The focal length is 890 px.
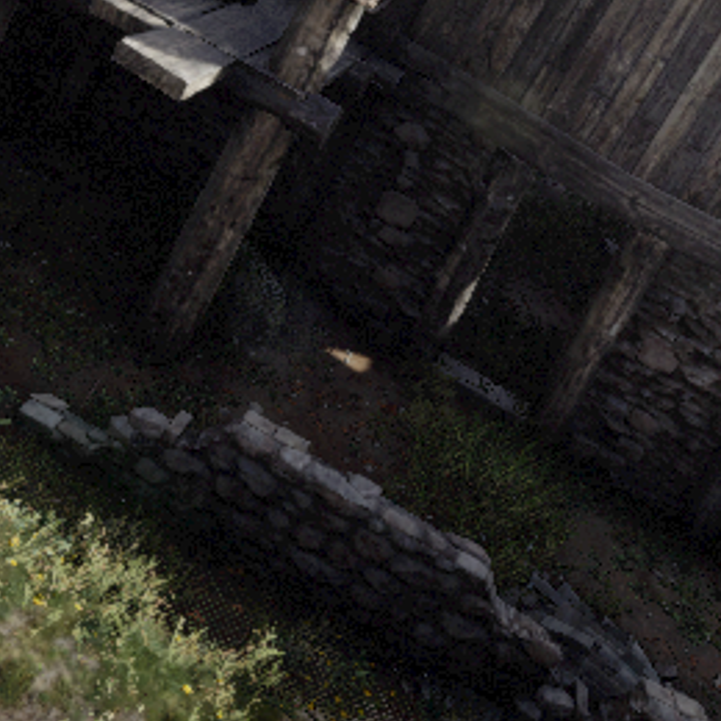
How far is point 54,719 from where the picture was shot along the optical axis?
4457 millimetres

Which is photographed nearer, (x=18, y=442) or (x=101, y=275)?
(x=18, y=442)

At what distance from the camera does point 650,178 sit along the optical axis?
25.6 ft

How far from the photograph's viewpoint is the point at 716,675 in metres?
7.52

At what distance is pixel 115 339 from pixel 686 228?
5.03 m

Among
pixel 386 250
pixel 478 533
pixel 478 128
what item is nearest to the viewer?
pixel 478 533

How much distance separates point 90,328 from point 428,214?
3.29 metres

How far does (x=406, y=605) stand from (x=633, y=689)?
178cm

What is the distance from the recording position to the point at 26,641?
15.3 feet

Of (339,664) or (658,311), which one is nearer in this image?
(339,664)

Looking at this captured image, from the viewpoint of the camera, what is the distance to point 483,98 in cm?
779

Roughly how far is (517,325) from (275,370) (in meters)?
4.04

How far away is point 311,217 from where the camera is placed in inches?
341

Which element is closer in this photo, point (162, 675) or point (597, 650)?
point (162, 675)

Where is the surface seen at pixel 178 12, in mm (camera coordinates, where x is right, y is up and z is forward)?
(-1297, 2508, 6084)

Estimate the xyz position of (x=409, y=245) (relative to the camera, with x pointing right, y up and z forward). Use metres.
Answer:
(0.48, 1.16, 8.50)

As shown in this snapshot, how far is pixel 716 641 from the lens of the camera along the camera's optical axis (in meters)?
7.80

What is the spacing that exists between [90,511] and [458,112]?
15.3ft

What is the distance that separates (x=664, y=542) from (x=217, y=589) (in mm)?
4890

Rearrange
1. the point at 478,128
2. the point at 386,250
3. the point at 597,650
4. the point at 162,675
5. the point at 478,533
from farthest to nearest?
1. the point at 386,250
2. the point at 478,128
3. the point at 478,533
4. the point at 597,650
5. the point at 162,675

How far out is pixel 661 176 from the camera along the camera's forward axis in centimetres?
778

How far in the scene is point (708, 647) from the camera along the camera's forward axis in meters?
7.77

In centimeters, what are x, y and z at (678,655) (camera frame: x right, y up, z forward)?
(255, -227, 747)
